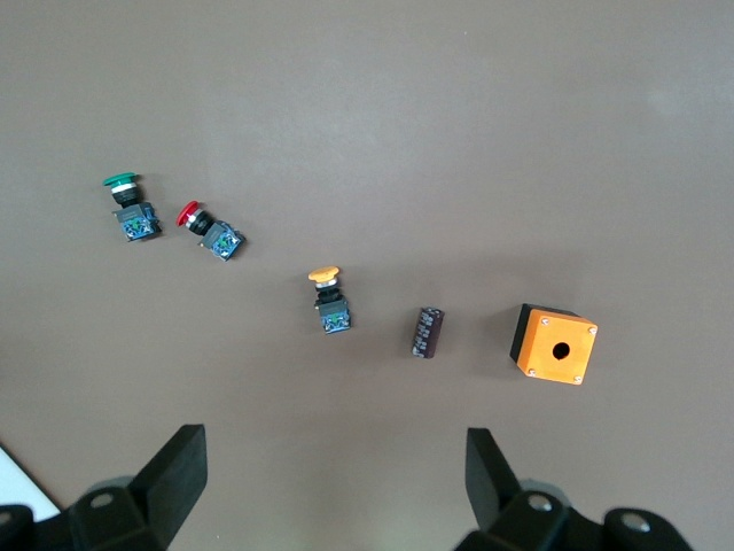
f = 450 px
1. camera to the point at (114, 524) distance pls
0.099 meters
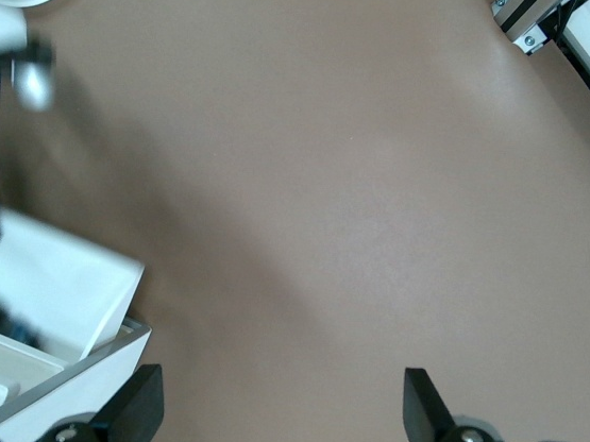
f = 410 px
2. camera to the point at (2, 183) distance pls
0.514 meters
